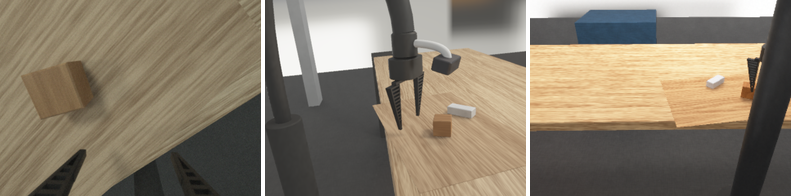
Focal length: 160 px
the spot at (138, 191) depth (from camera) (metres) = 0.467
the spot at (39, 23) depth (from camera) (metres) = 0.144
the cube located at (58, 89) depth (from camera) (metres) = 0.122
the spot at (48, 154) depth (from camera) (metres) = 0.180
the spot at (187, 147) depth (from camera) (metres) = 1.070
